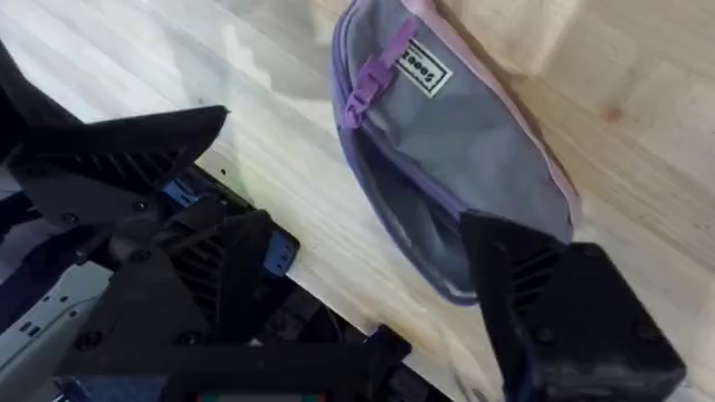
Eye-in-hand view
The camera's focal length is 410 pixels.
Depth reading at the bag at (480,145)? Answer in m. Tell me briefly.

Estimated at 0.242 m.

What's the distance to the surface at (663,44) from the camera position? Answer in m. Answer in a sentence.

The camera is 0.233 m from the surface at (663,44).

How far does the camera sit from the surface at (144,59)? Answer in m. Tell me briefly.

Roughly 0.430 m from the viewpoint.

Does the surface at (645,203) appear closer to the camera than the surface at (103,265) in this picture? True or false?

true

How far off is the surface at (194,204) from whoever took this picture? Answer in m. Tell me briefly.

0.466 m or so.

Find the depth of the surface at (588,137). Answer in m. Tell me briefly.

Close to 0.275 m.

What's the range from the camera to the surface at (164,60)? Answer in m. Answer in a sentence.

It's roughly 0.418 m from the lens.

